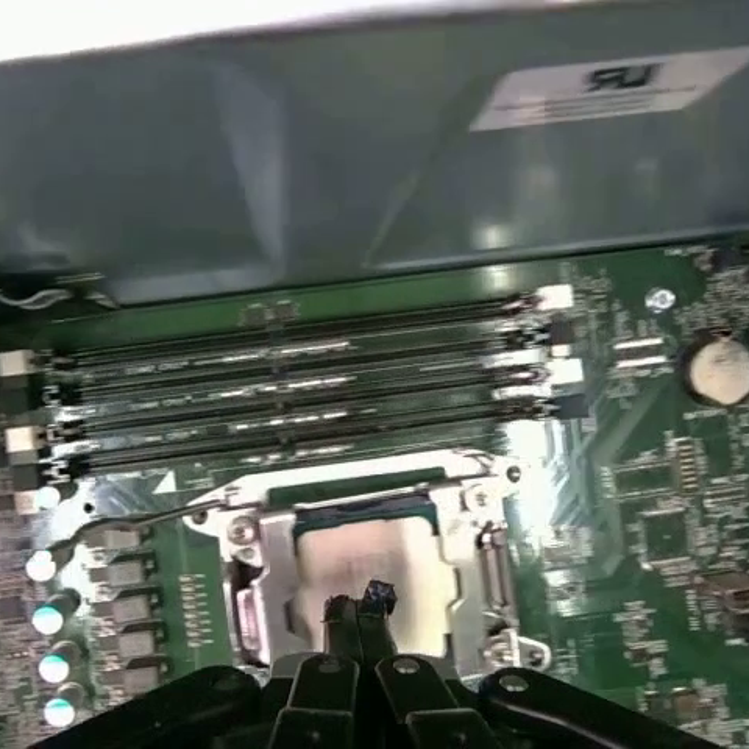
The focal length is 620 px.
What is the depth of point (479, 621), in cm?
18.0
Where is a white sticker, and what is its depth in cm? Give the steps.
Pixel: (660, 81)
Edge pixels: (488, 101), (731, 76)
Size in pixels = √((731 − 488)² + (101 − 76)²) = 244 px
Physical size ≈ 3.0 cm
Depth = focal length × physical size / size in pixels = 620 × 3.0 / 244 = 7.6 cm
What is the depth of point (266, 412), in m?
0.183
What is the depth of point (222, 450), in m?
0.183
